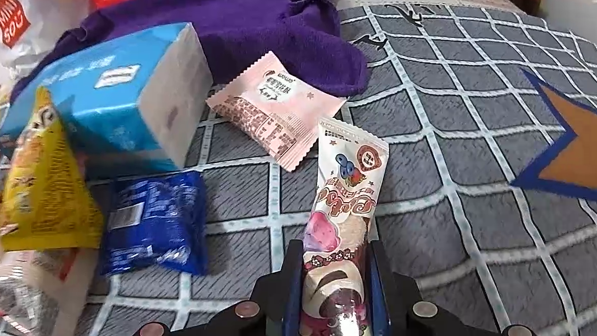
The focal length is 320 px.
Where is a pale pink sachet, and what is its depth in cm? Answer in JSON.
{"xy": [274, 106], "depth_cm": 16.8}
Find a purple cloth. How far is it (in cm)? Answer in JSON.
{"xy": [243, 14], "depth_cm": 28.2}
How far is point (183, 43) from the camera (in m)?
0.160
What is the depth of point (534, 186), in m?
0.141
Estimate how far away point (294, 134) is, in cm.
16.2
